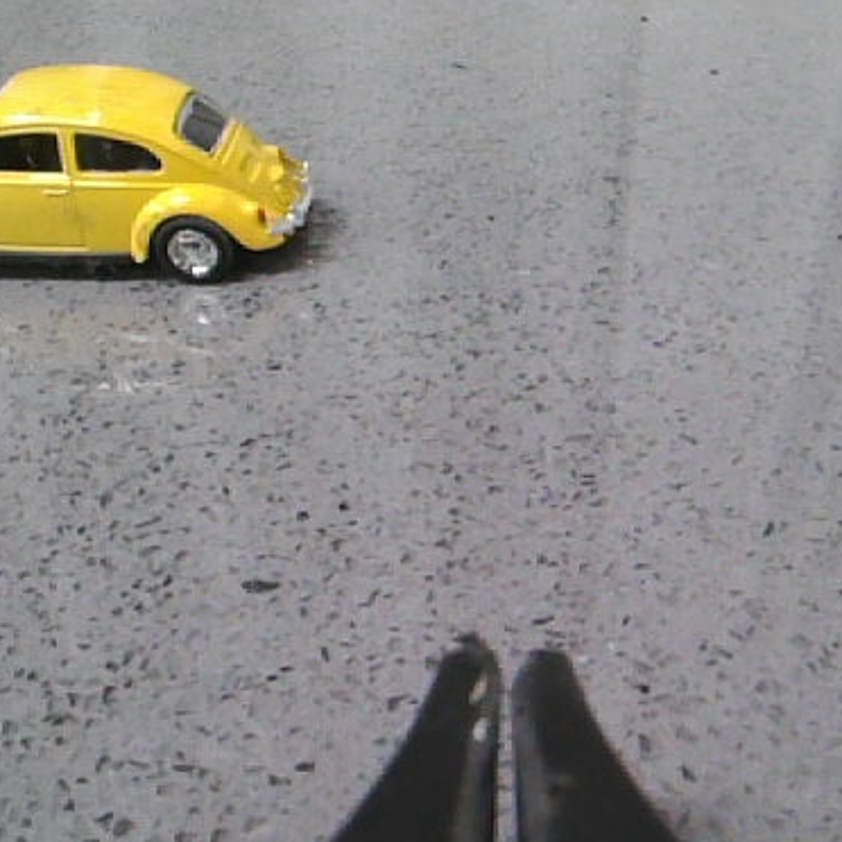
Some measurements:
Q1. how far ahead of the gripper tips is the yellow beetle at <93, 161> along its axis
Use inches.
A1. 6 inches

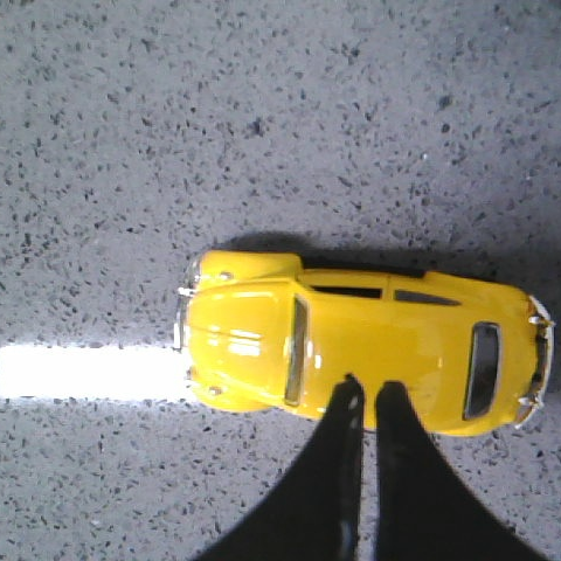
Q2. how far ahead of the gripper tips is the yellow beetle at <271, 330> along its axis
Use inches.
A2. 2 inches

